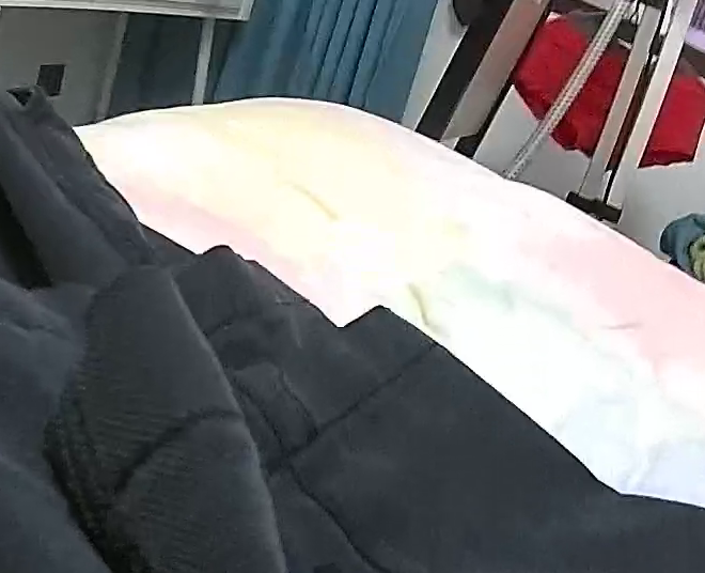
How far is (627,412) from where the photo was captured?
15.24 inches

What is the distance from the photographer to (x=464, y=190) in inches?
25.70

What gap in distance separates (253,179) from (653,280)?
1.098 feet

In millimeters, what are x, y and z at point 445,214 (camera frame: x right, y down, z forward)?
(69, -54, 586)

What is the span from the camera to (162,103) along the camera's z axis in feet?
7.15

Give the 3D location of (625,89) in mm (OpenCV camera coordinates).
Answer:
(506, -375, 1385)

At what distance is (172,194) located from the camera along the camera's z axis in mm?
456

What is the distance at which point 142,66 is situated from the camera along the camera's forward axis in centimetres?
219.2

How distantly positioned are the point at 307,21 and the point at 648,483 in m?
1.88

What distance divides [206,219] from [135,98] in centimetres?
194.0

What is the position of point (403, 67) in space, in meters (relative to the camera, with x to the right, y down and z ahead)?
(0.134, -0.550, 1.946)

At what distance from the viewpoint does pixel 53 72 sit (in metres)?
1.99

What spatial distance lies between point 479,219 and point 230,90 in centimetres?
165.4

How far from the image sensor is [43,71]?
1948mm

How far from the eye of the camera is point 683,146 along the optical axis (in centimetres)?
142.2

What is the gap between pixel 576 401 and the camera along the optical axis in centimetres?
37.3
